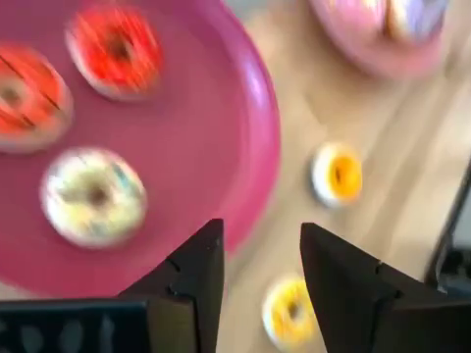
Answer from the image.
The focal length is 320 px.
Suppose the orange mini donut at <3, 97> gets carried past the sprinkled donut at <92, 187> to its far side. Would it go right or left across the image?
Answer:
right
Is the orange mini donut at <3, 97>'s center x pixel coordinate greater than the sprinkled donut at <92, 187>'s?
Answer:
no
